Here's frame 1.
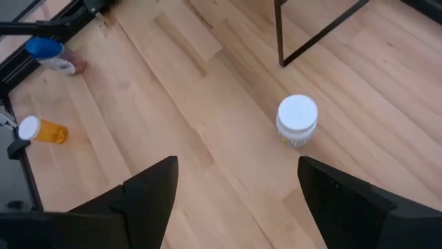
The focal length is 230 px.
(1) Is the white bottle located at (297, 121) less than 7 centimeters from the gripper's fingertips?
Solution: no
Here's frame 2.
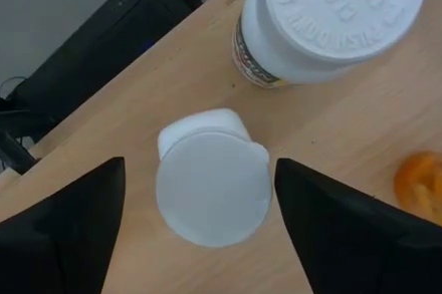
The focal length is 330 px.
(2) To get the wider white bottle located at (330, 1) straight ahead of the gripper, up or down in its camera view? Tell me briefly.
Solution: Should be up.
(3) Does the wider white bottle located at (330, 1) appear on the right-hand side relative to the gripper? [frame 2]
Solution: yes
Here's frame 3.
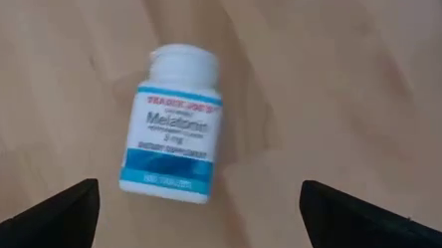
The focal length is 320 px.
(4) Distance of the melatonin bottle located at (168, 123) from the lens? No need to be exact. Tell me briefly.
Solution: Depth: 17 centimeters.
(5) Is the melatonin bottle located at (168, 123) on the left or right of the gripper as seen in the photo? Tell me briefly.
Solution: I'm going with left.
